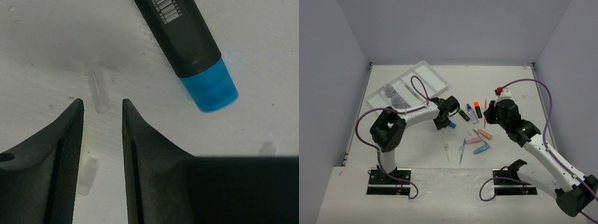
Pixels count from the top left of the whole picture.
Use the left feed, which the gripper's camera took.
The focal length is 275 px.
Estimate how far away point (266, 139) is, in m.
0.204
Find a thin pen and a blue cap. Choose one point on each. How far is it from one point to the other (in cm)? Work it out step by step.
Thin pen: at (98, 87), depth ≈ 17.6 cm
Blue cap: at (210, 87), depth ≈ 15.8 cm
Gap in the image plane ≈ 6.6 cm
Depth gap = 17.6 - 15.8 = 1.8 cm
Total distance = sqrt(gap in the image plane^2 + depth gap^2) = sqrt(6.6^2 + 1.8^2) = 6.8 cm
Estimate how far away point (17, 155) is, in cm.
8.0
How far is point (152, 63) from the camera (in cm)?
16.8
